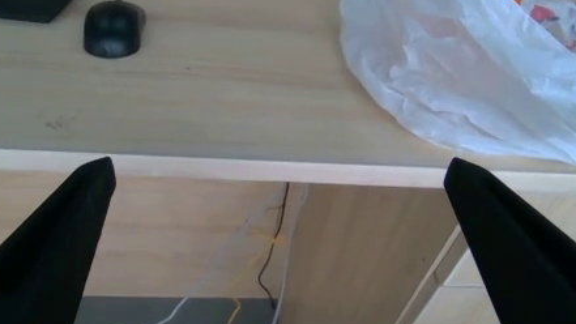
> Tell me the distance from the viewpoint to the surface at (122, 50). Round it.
15 inches
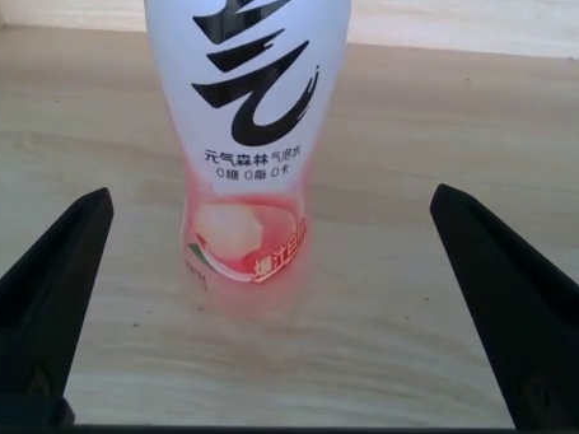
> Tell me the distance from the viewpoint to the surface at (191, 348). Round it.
8 inches
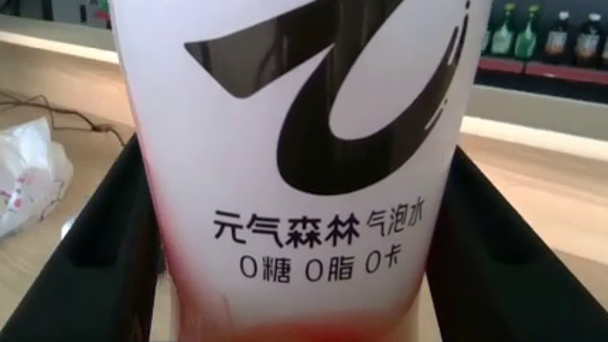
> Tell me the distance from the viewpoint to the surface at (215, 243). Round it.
3 inches
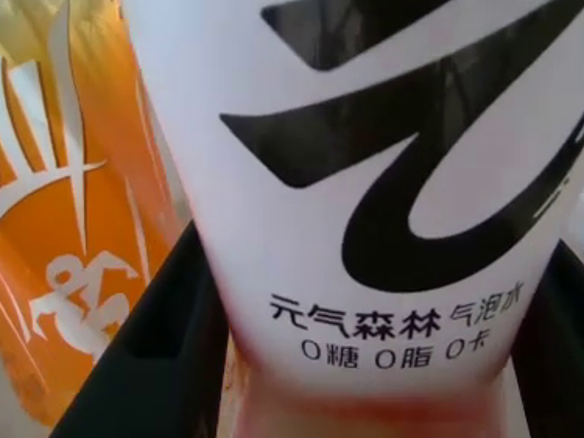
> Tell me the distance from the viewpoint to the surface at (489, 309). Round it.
3 inches
